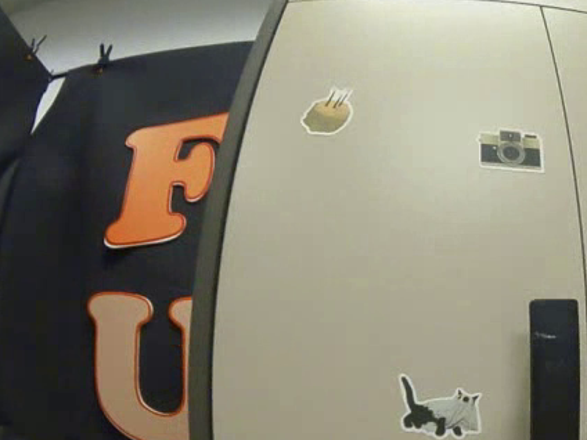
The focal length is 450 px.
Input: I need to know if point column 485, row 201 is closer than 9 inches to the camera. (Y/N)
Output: N
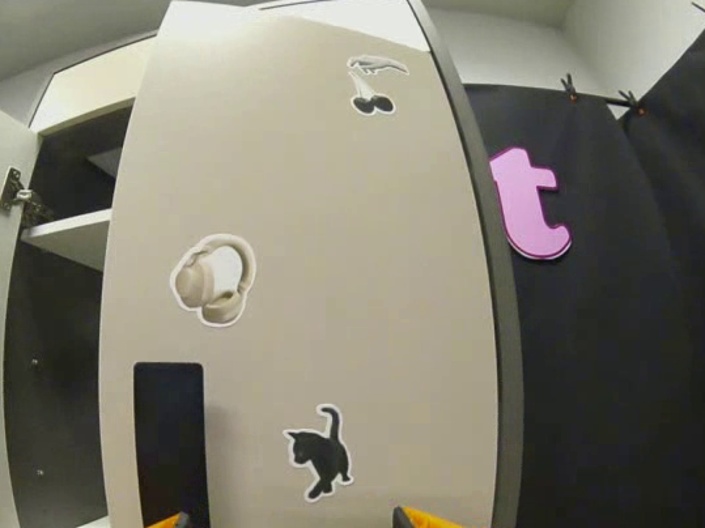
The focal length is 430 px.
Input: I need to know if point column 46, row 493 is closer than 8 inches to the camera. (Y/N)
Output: N
